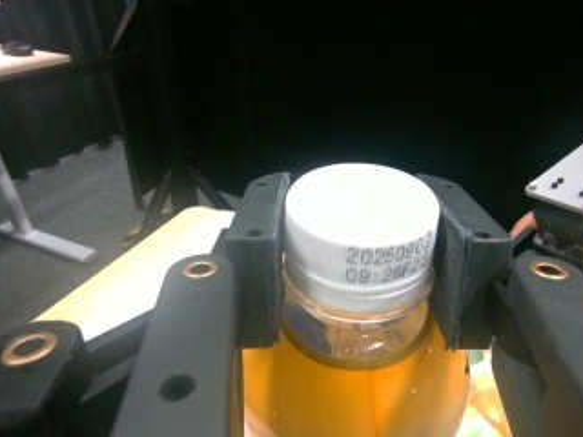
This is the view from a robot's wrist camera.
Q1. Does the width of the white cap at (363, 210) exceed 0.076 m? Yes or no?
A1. No

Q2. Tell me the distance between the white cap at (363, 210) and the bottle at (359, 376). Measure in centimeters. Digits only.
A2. 3.7

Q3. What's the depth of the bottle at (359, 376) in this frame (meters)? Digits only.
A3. 0.088

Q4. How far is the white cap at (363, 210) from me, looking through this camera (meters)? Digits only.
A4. 0.088

